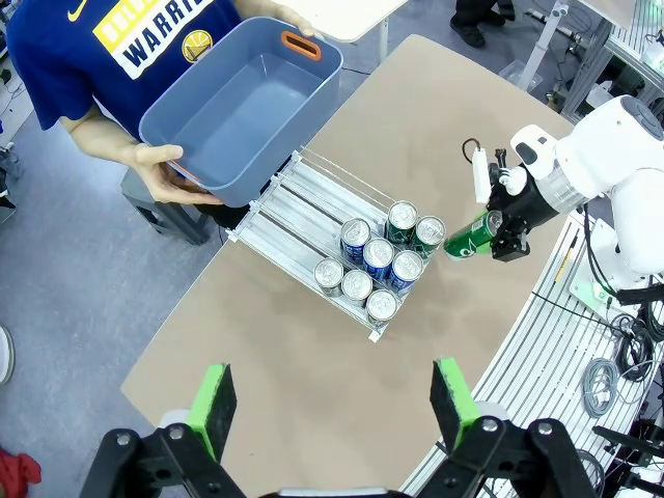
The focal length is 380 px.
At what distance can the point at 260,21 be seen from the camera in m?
0.51

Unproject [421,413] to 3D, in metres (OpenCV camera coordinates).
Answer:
(0.172, 0.313, 0.667)

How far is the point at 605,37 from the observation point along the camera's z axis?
47.19 inches

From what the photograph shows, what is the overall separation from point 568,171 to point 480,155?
0.395ft

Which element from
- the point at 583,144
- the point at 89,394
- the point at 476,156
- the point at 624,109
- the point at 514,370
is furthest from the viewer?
the point at 89,394

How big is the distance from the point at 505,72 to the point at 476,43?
277 mm

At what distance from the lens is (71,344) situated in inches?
64.34

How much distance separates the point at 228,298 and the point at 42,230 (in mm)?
1972

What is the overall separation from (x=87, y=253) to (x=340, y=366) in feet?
5.83

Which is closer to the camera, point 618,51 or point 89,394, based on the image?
point 618,51

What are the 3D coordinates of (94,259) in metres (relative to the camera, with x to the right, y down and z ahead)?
(-1.314, 0.041, 1.770)

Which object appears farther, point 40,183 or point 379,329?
point 40,183

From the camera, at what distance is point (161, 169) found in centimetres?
49.5

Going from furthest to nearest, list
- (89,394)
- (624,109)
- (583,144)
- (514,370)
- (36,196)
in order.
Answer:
1. (36,196)
2. (89,394)
3. (514,370)
4. (583,144)
5. (624,109)

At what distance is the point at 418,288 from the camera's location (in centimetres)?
73.3

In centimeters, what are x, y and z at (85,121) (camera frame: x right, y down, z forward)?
(-45.6, -24.0, 55.2)

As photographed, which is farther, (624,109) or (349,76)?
(349,76)

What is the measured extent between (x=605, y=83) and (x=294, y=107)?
77.37 inches

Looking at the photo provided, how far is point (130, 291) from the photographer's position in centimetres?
170.8

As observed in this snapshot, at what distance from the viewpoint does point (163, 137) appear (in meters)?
0.52

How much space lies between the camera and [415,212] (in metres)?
0.63

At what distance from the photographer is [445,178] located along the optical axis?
2.595 feet

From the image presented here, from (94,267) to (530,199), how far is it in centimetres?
205.2
